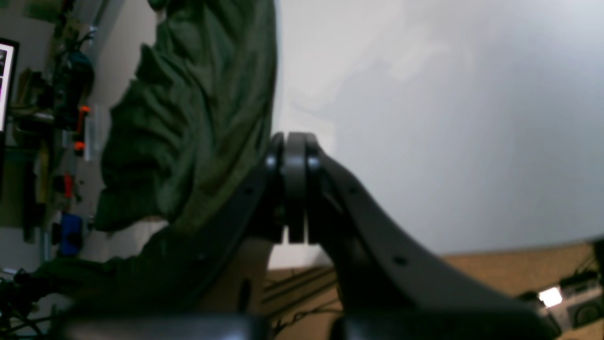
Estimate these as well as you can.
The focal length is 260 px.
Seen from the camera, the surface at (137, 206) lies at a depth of 0.40 m.
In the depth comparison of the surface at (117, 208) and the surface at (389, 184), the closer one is the surface at (389, 184).
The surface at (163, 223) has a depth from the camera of 0.36 m.
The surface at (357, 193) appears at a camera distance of 0.08 m.
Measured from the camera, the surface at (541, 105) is 0.12 m away.
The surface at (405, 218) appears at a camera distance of 0.15 m.
